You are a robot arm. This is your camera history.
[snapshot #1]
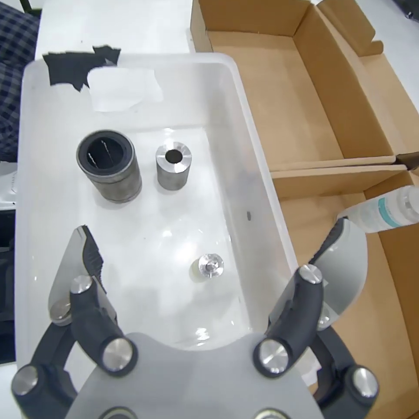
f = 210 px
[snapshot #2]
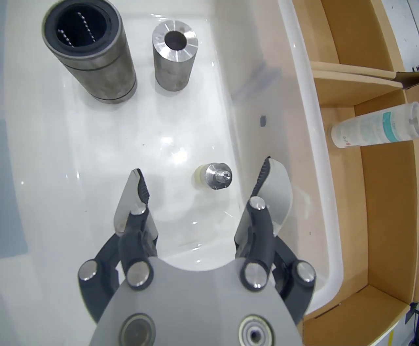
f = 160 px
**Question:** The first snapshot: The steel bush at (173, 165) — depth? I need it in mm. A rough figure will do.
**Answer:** 219 mm

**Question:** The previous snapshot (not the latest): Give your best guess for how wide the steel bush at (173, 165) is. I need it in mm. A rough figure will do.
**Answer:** 36 mm

